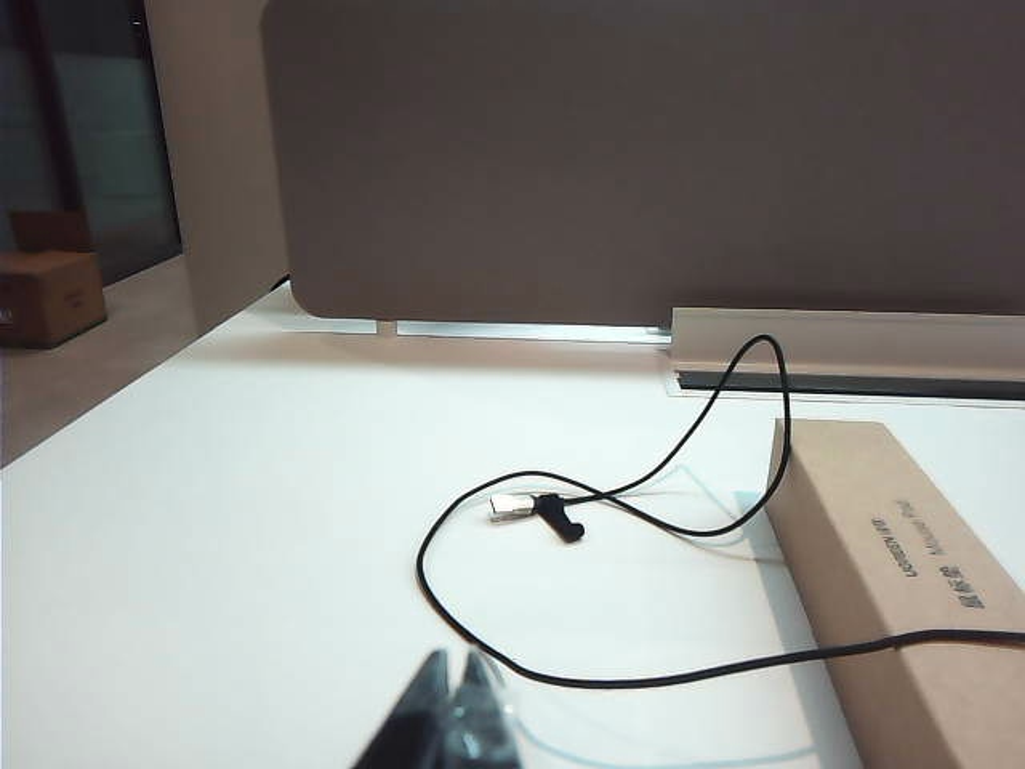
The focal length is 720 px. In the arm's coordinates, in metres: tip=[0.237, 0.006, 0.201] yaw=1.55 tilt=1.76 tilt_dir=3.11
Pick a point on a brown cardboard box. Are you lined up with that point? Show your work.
Brown cardboard box: pixel (897, 563)
Where the gripper would land if it went straight down: below the picture
Error right in the picture ≈ 0.172 m
Error up in the picture ≈ 0.205 m
Picture right, in the arm's axes = (cos(yaw), sin(yaw)) = (cos(1.55), sin(1.55)) = (0.021, 1.000)
Picture up, in the arm's axes = (-sin(yaw), cos(yaw)) = (-1.000, 0.021)
Move = error right × picture right + error up × picture up = 0.172 × (0.021, 1.000) + 0.205 × (-1.000, 0.021) = (-0.201, 0.176) m
Goal = tip + move = (0.237, 0.006) + (-0.201, 0.176) = (0.036, 0.182) m
Length of the move = √((-0.201)² + 0.176²) = 0.267 m
Lined up (within 0.02 m)? 0.267 ≥ 0.02, so no
